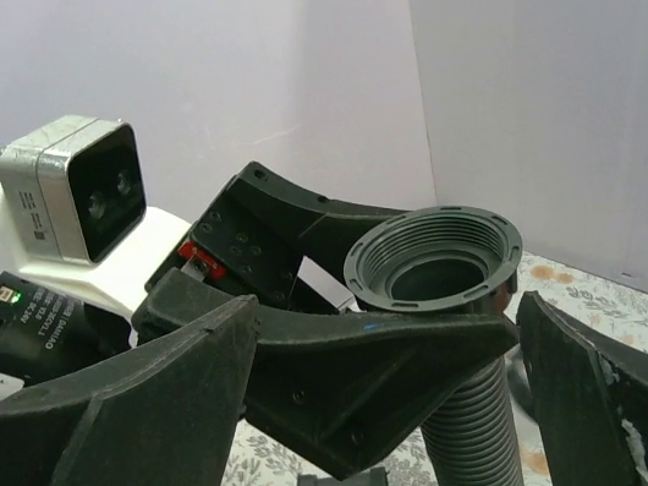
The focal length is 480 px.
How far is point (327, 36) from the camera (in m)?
0.726
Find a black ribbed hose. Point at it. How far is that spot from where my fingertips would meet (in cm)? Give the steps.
Where the fingertips would meet: at (387, 308), depth ≈ 14.9 cm
Black ribbed hose: at (471, 440), depth ≈ 20.6 cm
Ahead = object depth − fingertip depth = 20.6 − 14.9 = 5.7 cm
Right of the fingertips ≈ 3.6 cm
Down from the fingertips ≈ 6.4 cm
Straight-line distance = √(ahead² + right² + down²) = √(5.7² + 3.6² + 6.4²) = 9.3 cm
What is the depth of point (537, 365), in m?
0.132
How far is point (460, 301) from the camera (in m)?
0.165
